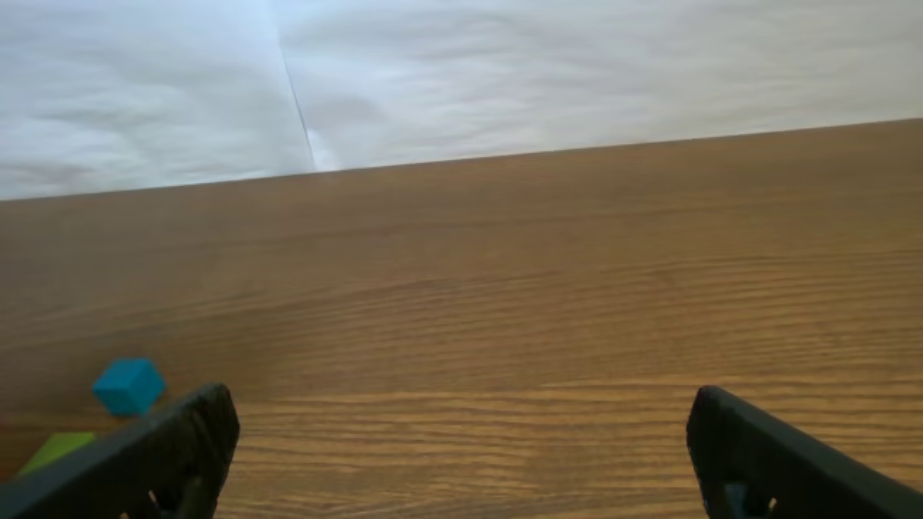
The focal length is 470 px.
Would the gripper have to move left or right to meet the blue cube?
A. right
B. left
B. left
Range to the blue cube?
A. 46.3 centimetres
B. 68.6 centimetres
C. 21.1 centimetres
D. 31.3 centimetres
D. 31.3 centimetres
